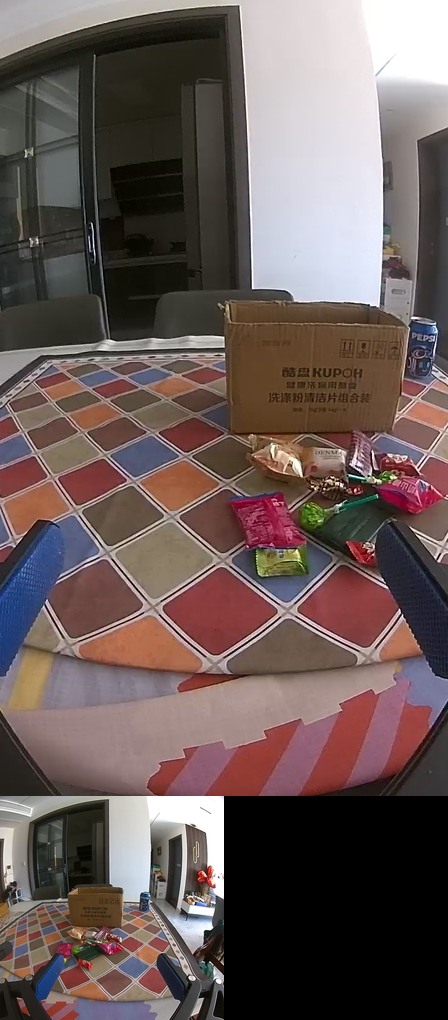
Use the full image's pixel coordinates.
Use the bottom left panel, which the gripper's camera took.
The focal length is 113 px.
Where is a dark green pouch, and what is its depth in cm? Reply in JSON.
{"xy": [89, 953], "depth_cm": 33.1}
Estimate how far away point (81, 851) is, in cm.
315.4
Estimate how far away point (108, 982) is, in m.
0.246
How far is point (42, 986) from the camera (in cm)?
6.0
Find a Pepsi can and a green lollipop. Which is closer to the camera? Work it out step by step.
Pepsi can: at (145, 901), depth: about 62.9 cm
Green lollipop: at (79, 949), depth: about 33.0 cm
Comparison: 33.0 < 62.9
Closer to the camera: green lollipop
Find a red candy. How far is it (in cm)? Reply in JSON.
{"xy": [85, 963], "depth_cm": 28.2}
